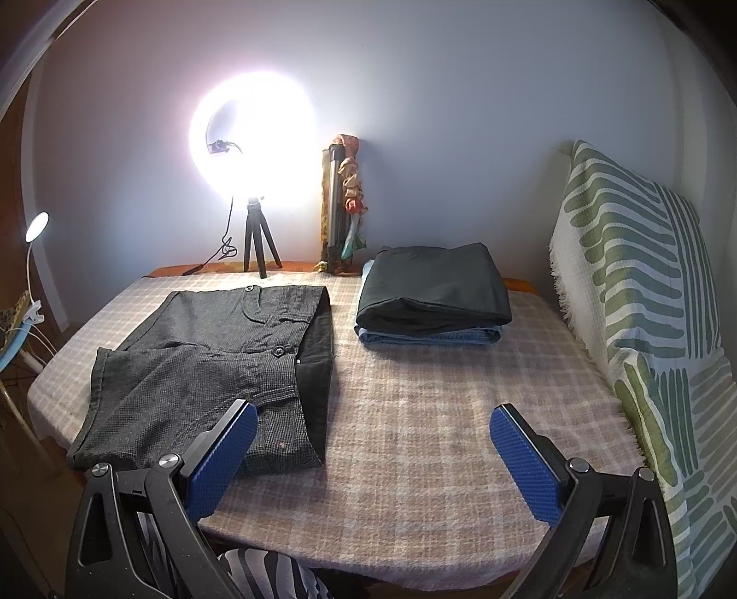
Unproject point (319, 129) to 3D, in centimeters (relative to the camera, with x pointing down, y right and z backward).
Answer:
(-43.8, -12.0, -55.0)

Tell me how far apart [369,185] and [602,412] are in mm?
657

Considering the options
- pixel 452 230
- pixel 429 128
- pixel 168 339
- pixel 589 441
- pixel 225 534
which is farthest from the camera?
pixel 452 230

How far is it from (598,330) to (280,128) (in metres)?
0.820

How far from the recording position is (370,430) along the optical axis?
1.039 ft

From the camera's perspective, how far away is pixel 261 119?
0.527m

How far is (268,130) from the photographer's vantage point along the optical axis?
1.791 ft

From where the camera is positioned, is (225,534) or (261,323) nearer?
(225,534)

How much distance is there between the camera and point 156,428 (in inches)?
10.00

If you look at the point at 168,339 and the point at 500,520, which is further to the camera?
the point at 168,339

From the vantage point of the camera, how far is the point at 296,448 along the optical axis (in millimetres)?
262

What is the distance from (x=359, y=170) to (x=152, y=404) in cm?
61.7

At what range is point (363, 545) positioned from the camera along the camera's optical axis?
20.1 cm

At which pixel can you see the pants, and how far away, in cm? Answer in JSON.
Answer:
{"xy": [207, 364], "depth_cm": 35.1}

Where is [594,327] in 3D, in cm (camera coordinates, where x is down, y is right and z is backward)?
(1.6, 44.6, -44.6)

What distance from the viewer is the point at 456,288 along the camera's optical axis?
0.449 metres

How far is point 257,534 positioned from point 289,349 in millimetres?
255

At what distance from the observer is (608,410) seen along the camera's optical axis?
315mm
